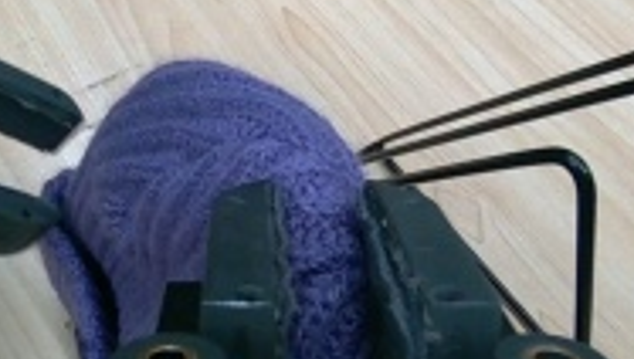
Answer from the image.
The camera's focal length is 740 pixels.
Q1. Between pixel <445, 296> and pixel <581, 32>, which is further from where the shot was taken?
A1. Pixel <581, 32>.

Q2. Please report the distance between the lens and pixel <405, 11>. (in mm)
A2. 388 mm.

Q3. How far is pixel <588, 106> to pixel <347, 336>? (in mm)
A3. 305 mm.

Q4. Looking at this photo, is pixel <588, 106> farther from the camera than pixel <347, 336>?
A4. Yes.

Q5. From pixel <445, 296>, how far is pixel <323, 211>? (in mm)
A5. 35 mm.

Q6. Pixel <323, 211> — depth? (in mm)
A6. 111 mm.

